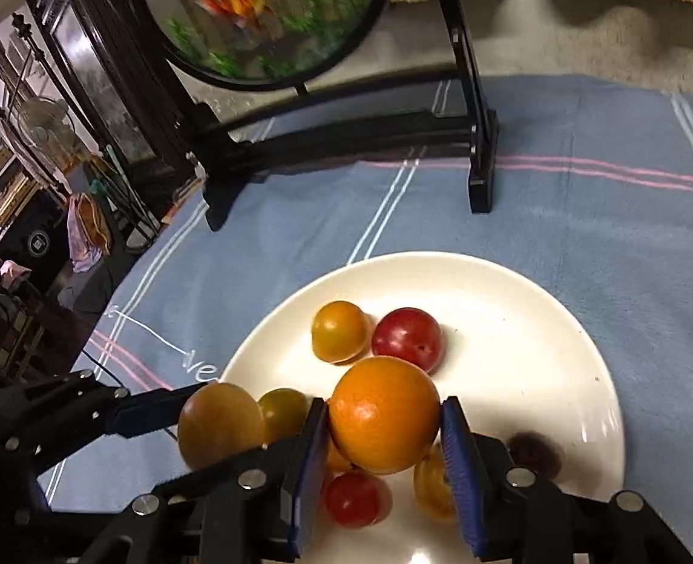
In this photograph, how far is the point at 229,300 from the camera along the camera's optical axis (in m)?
0.35

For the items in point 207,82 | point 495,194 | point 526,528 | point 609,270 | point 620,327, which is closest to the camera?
point 526,528

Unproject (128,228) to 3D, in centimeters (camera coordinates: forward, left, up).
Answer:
(191.3, 129.1, 33.8)

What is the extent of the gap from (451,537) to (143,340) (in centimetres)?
37.0

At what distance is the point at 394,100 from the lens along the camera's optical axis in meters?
0.48

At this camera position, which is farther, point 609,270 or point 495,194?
point 495,194

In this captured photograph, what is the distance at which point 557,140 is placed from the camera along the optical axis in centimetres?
30.1

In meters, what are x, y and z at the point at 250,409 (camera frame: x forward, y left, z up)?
(0.155, 0.044, -0.056)

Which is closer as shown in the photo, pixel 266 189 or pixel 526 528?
pixel 526 528

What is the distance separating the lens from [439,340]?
20.7 cm

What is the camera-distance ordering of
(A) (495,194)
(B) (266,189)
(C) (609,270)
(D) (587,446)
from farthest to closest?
(B) (266,189) > (A) (495,194) > (C) (609,270) > (D) (587,446)

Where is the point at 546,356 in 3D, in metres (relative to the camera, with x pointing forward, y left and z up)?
(0.180, -0.110, -0.040)

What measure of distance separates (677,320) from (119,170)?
2.09m

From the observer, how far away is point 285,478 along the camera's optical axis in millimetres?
78

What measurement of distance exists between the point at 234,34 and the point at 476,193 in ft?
0.95

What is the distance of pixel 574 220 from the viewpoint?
0.24 metres

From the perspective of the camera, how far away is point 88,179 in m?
1.52

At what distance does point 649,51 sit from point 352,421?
38.97 inches

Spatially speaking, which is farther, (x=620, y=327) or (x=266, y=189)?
(x=266, y=189)

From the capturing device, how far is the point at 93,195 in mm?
1530

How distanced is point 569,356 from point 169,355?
35.1 centimetres

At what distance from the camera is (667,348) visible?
15.6 centimetres

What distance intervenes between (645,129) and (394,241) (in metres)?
0.28
